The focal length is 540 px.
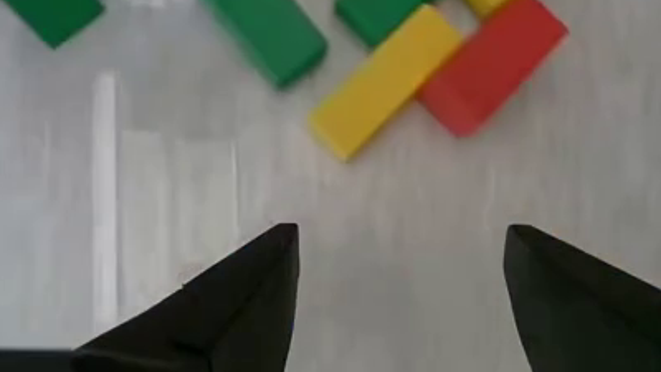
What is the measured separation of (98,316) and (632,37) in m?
0.280

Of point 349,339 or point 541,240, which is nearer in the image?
point 541,240

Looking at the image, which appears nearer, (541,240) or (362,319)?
(541,240)

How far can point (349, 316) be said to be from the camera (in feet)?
0.761

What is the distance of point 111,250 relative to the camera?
0.226 m

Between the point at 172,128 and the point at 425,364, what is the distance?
150 millimetres

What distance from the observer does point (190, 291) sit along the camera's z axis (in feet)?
0.251

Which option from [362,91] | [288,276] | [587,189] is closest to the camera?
[288,276]

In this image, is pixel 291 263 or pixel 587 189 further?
pixel 587 189

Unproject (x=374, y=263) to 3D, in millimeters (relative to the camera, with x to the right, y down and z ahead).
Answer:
(19, 34, 235)

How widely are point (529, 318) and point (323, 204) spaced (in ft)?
0.483

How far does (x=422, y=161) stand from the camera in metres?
0.243

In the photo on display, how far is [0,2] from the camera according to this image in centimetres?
23.2

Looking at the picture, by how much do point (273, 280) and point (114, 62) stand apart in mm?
185

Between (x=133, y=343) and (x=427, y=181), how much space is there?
19.2 cm

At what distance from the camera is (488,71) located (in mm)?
219

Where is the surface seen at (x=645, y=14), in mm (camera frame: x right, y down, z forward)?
(160, -87, 263)

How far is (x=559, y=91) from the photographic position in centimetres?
25.3

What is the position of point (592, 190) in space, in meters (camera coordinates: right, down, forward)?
(0.123, 0.002, 0.249)

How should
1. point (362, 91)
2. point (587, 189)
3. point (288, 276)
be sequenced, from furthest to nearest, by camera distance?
point (587, 189), point (362, 91), point (288, 276)

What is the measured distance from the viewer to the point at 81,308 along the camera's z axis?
22.2 cm

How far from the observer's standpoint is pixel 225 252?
0.230 meters

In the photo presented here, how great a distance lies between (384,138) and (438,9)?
6.9cm
